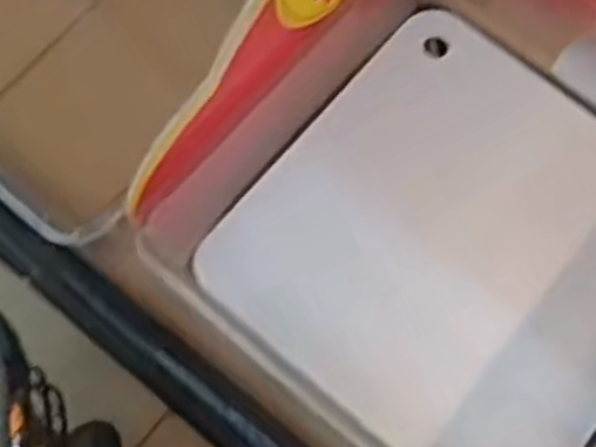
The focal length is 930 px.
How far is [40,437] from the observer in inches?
31.15

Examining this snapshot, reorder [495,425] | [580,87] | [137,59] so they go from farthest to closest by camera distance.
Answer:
[137,59]
[580,87]
[495,425]

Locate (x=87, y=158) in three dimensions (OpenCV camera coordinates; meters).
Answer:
(-0.178, -0.055, 0.790)

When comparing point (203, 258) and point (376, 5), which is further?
point (376, 5)

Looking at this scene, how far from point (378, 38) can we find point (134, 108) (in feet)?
0.77

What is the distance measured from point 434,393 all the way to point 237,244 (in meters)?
0.15

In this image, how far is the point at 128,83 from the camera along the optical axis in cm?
79.0

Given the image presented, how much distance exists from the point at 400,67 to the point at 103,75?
0.895ft

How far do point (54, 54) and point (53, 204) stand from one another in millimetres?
124

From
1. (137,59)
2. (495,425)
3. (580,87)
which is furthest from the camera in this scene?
(137,59)

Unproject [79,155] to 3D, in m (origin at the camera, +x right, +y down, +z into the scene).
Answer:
(-0.185, -0.058, 0.789)

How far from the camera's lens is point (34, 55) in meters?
0.76

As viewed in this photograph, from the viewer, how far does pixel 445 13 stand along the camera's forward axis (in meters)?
0.67

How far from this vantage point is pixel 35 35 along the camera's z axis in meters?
0.76

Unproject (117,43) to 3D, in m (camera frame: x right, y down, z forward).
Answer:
(-0.151, -0.150, 0.780)

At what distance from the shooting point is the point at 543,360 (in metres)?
0.58

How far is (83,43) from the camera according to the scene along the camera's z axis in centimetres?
77.3

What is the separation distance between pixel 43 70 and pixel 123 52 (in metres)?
0.07

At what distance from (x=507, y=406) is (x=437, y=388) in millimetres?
44

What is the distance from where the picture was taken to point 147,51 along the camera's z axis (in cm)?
78.7

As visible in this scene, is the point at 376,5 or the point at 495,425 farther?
the point at 376,5

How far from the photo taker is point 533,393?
57.3 centimetres
